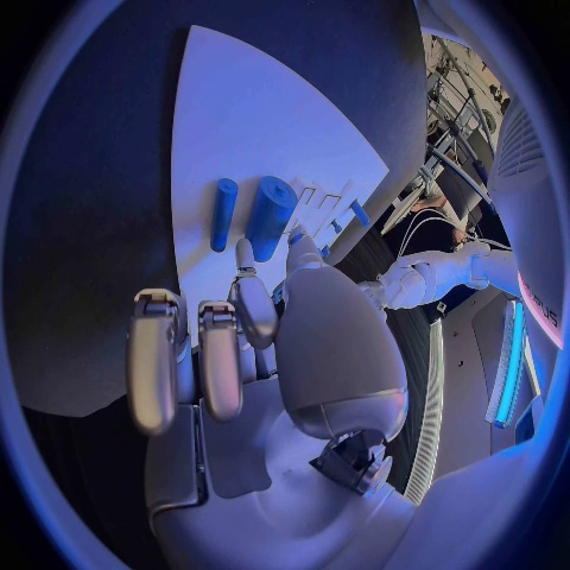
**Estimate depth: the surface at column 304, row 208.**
17.1 centimeters

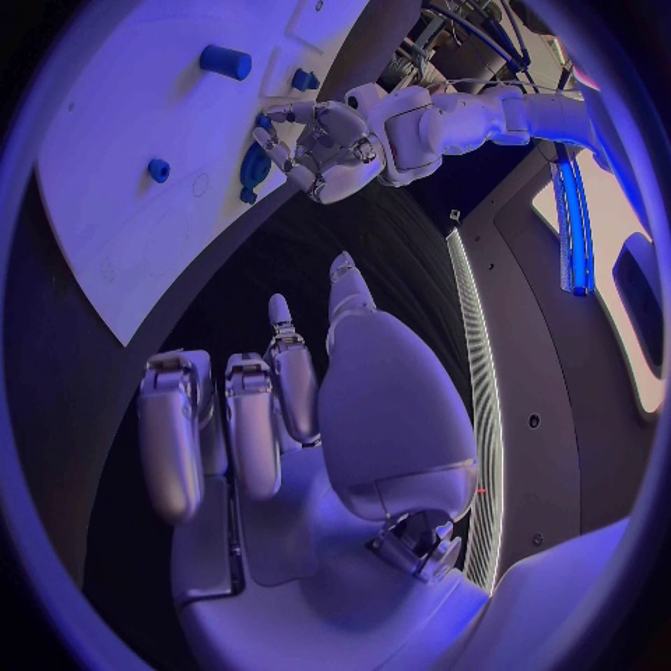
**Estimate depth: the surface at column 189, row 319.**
26.9 centimeters

